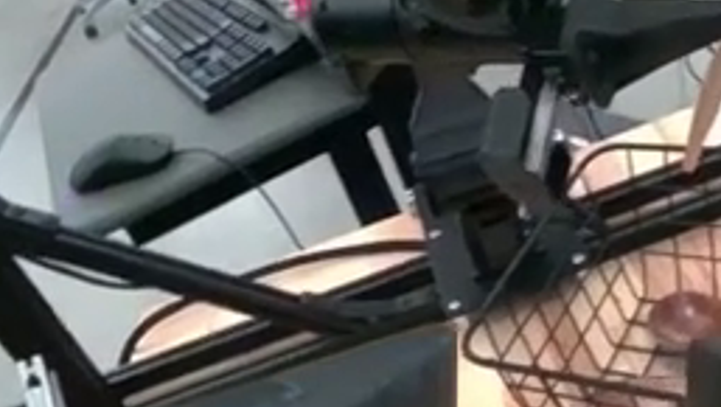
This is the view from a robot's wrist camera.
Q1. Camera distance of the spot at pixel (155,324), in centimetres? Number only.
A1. 91.0

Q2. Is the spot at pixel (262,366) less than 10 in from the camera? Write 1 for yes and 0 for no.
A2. 0

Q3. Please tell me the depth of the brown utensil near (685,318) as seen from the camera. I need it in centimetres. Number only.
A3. 64.8

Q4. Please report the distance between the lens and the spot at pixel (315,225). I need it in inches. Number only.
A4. 72.3

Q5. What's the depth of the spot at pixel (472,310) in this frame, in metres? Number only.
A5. 0.732

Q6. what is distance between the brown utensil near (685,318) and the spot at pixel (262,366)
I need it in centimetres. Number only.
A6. 35.3

